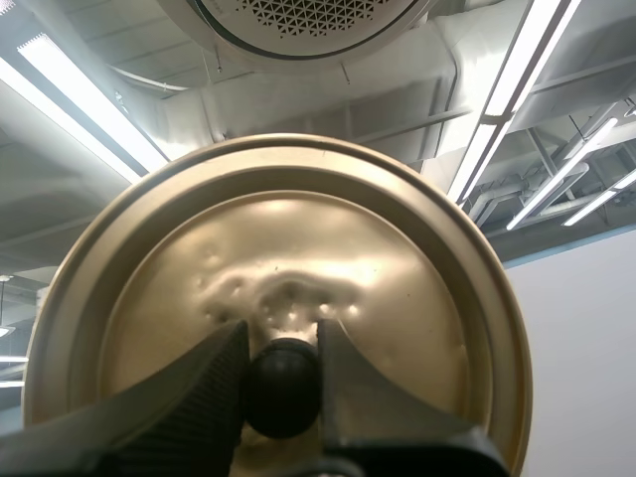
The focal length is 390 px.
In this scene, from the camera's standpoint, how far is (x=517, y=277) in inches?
22.90

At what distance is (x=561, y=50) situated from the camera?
197.5 cm

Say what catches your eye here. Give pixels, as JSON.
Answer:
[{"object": "gold lid", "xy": [389, 269]}]

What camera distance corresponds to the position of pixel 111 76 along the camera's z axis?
6.738 feet

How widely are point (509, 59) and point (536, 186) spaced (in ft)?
9.744

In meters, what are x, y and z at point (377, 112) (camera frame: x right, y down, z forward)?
(0.293, -0.702, 2.174)

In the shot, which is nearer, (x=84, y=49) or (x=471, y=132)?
(x=84, y=49)

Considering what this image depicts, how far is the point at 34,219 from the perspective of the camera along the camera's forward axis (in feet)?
7.899

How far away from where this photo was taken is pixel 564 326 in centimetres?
54.5

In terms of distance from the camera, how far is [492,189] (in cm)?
426.9

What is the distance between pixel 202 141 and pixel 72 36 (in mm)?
730

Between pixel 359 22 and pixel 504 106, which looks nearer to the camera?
pixel 359 22

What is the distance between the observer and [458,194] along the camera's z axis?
316.8cm

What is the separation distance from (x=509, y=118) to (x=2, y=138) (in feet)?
8.594

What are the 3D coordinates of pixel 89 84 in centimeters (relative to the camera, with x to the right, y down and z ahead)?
(-84.8, -55.0, 137.9)

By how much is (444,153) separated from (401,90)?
948 millimetres

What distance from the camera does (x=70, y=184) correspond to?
2207 mm

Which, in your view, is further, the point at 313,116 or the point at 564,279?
the point at 313,116
